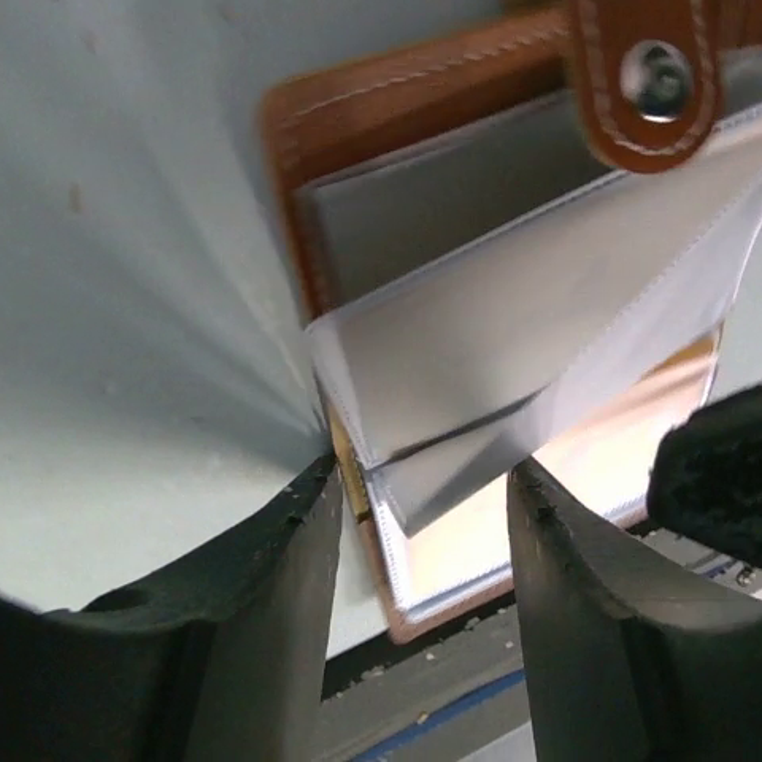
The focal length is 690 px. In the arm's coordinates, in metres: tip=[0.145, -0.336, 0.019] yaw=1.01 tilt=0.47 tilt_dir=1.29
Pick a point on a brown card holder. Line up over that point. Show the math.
Brown card holder: at (362, 110)
Going straight down, the gripper lands at: (422, 469)
Offset right in the image ≈ -0.006 m
Offset up in the image ≈ 0.078 m
Image right, in the arm's axes = (cos(yaw), sin(yaw)) = (cos(1.01), sin(1.01)) = (0.532, 0.847)
Image up, in the arm's axes = (-sin(yaw), cos(yaw)) = (-0.847, 0.532)
Move = offset right × image right + offset up × image up = -0.006 × (0.532, 0.847) + 0.078 × (-0.847, 0.532) = (-0.069, 0.036) m
Target = tip + move = (0.145, -0.336) + (-0.069, 0.036) = (0.076, -0.300) m
Length of the move = √((-0.069)² + 0.036²) = 0.078 m
Lined up already (within 0.02 m)? 0.078 ≥ 0.02, so no
